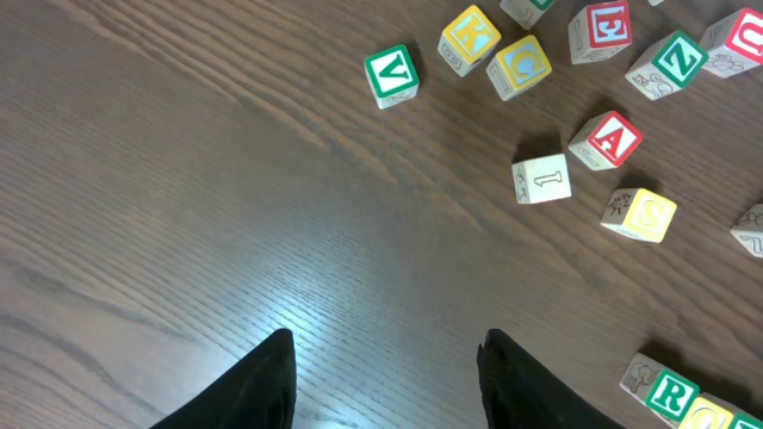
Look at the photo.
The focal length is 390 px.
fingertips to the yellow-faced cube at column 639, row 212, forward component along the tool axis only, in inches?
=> 6.6
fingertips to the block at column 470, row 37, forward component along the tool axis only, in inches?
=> 8.6
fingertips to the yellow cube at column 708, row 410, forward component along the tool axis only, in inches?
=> 4.4
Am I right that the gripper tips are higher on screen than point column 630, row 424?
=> yes
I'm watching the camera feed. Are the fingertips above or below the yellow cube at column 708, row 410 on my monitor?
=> above
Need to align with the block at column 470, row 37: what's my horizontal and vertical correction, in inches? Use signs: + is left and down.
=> [-2.3, -2.6]
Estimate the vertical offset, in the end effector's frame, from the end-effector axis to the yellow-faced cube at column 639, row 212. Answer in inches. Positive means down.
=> 1.7
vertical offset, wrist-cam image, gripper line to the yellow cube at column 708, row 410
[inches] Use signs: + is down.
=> 6.7
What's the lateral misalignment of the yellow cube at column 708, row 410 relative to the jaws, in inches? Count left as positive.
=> -9.0
